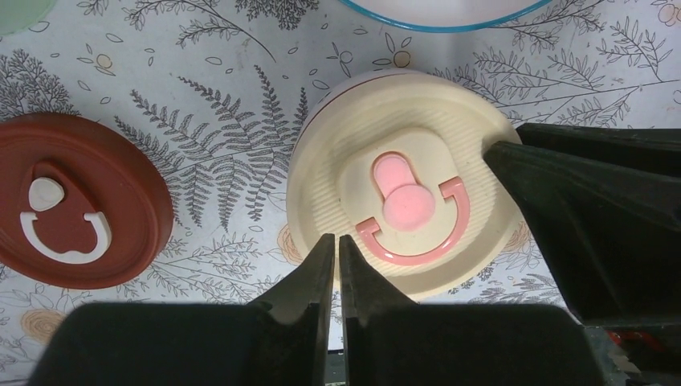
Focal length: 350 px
### Do you disagree or agree: the gripper isn't to the left of the dark red lid in the wrist camera image.
Agree.

### Which direction, left or right, in the camera's frame, would you tell someone to slide the dark red lid so it sits level with the gripper side to side?
Right.

